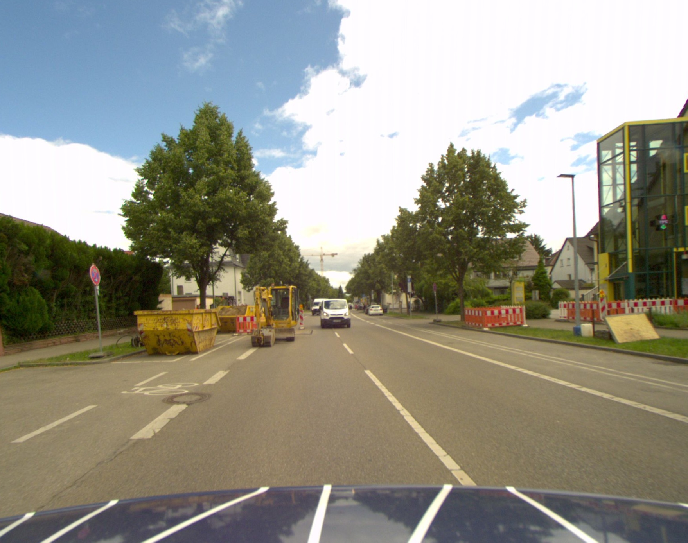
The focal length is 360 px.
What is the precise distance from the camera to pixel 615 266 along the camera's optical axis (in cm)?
2188

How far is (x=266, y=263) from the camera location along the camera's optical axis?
46611 mm

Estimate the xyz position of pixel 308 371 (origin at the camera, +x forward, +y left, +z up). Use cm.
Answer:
(885, 94, -256)

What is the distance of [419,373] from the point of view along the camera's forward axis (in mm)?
8334

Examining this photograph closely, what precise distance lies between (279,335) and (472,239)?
14770 millimetres

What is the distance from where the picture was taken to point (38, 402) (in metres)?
6.22

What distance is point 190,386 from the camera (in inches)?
291

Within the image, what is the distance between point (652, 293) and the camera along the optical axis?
21.6 meters

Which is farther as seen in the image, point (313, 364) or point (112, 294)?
point (112, 294)

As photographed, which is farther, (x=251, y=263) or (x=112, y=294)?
(x=251, y=263)

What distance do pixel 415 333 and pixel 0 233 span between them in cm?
1723

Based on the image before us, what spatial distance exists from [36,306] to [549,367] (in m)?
16.5

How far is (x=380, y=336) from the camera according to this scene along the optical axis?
17.6 m

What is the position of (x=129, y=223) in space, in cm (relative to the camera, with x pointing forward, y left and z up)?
(1936, 1184, 257)

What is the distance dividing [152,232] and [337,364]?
14400 millimetres

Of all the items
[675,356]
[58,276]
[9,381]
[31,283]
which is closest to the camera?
[9,381]

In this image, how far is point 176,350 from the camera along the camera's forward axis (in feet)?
36.8

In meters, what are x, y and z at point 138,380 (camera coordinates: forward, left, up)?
(7.99, 4.89, -2.59)

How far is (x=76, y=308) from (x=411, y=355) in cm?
1526

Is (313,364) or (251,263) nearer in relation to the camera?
(313,364)

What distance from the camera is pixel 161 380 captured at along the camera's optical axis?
26.0ft

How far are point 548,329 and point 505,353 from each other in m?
7.43

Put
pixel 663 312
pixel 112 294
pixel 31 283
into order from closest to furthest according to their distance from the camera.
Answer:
pixel 31 283 < pixel 663 312 < pixel 112 294
